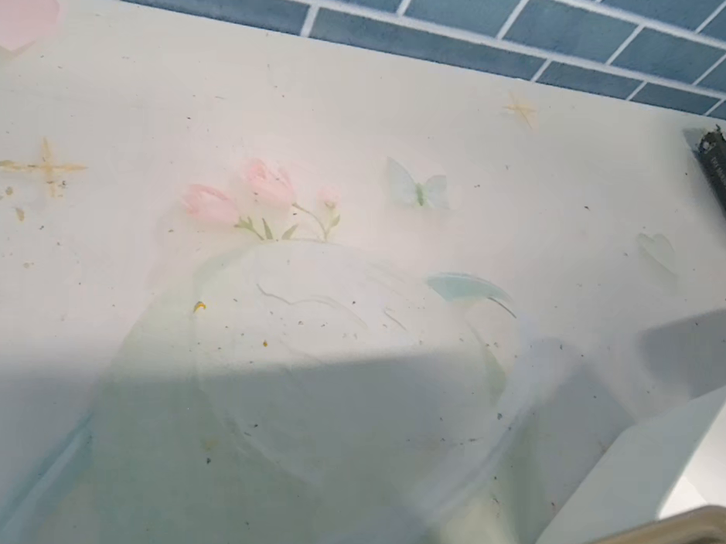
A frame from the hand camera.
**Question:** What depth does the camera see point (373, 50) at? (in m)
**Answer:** 0.370

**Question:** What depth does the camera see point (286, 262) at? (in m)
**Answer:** 0.244

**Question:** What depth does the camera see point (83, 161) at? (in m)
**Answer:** 0.223

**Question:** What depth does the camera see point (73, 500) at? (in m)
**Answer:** 0.153

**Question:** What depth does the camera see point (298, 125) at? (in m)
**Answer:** 0.298

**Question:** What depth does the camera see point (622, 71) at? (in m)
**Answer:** 0.516

